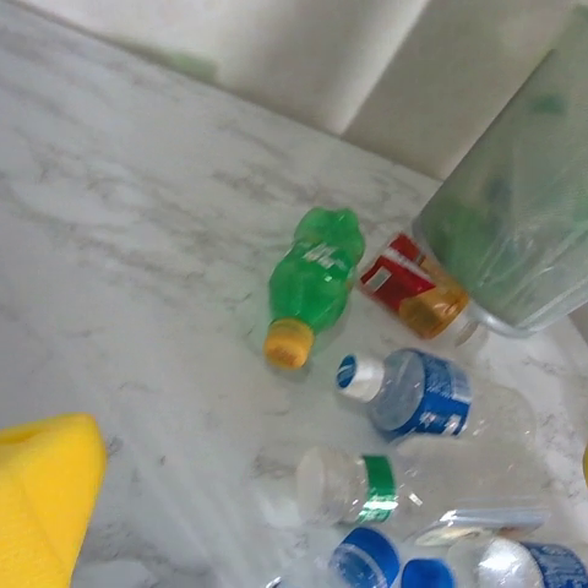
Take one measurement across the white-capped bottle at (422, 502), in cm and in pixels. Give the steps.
Actual size ~ 6.4 cm
Endpoints: (422, 435), (422, 544)
Size in pixels = 544 - 435 = 109 px
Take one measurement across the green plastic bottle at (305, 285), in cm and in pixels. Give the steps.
Actual size ~ 5.8 cm
Endpoints: (272, 274), (347, 299)
Size in pixels = sqrt((347 - 272)**2 + (299 - 274)**2) = 79 px
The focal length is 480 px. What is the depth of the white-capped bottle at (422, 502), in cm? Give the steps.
Depth = focal length * actual size / size in pixels = 480 * 6.4 / 109 = 28.2 cm
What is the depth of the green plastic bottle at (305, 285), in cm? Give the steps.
Depth = focal length * actual size / size in pixels = 480 * 5.8 / 79 = 35.2 cm
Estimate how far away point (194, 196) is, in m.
0.408
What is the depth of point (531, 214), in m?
0.470
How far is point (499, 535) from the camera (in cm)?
30.1
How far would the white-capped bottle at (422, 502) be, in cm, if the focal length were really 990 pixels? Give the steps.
Depth = focal length * actual size / size in pixels = 990 * 6.4 / 109 = 58.1 cm
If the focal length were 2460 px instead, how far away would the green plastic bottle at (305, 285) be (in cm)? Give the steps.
Depth = focal length * actual size / size in pixels = 2460 * 5.8 / 79 = 180.6 cm
